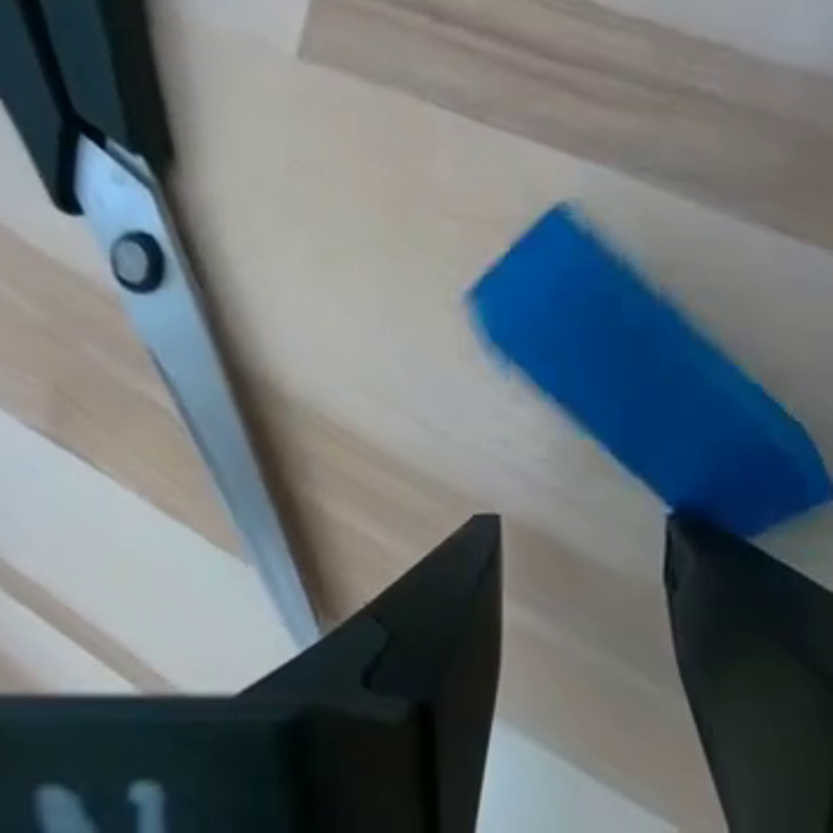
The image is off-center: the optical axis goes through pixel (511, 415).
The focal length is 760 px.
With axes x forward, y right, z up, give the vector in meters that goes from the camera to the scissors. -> (0.131, -0.066, 0.029)
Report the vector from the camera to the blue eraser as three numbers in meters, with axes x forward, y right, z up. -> (0.106, 0.019, 0.000)
